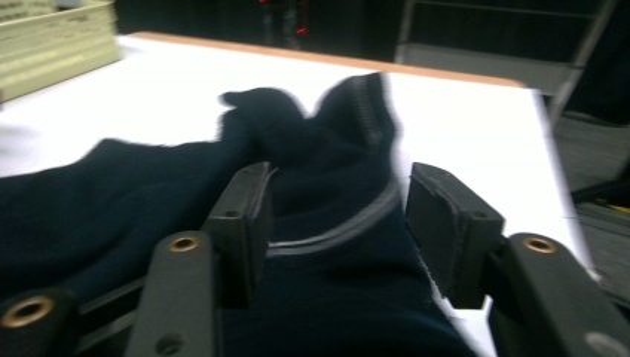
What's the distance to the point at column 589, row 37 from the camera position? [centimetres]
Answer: 131.8 centimeters
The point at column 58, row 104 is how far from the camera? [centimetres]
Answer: 39.0 centimeters
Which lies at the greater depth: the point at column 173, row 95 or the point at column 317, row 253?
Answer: the point at column 173, row 95
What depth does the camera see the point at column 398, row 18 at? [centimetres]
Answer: 155.2 centimeters
